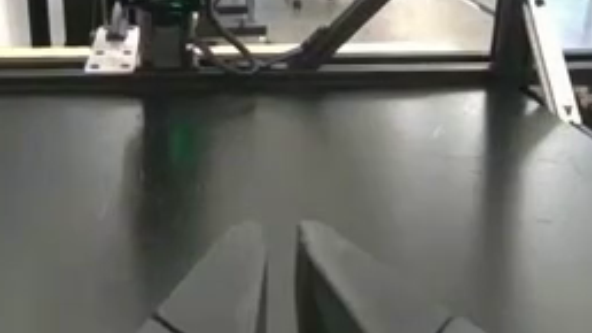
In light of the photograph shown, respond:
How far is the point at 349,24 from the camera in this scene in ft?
2.466

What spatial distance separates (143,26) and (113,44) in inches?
2.91

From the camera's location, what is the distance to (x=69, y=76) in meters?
0.721

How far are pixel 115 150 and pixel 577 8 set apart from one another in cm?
404.7

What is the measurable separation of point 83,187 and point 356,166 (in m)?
0.206

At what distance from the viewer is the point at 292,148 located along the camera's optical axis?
0.607m

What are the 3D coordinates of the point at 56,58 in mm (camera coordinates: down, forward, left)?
(-116, 774, 259)

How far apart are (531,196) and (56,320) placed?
0.338 metres

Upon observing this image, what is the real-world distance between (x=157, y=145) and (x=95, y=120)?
0.081 metres

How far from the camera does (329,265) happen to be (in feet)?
0.297

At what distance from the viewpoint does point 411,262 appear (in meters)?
0.455

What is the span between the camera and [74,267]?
430 millimetres

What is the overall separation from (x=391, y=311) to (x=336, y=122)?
1.917ft

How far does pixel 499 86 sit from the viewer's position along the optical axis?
0.773 m

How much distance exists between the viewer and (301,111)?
687mm

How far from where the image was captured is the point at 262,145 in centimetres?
60.9

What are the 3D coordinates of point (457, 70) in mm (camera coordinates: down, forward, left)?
(-101, 796, -166)

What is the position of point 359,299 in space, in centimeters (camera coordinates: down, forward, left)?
(1.4, 8.1, -0.6)
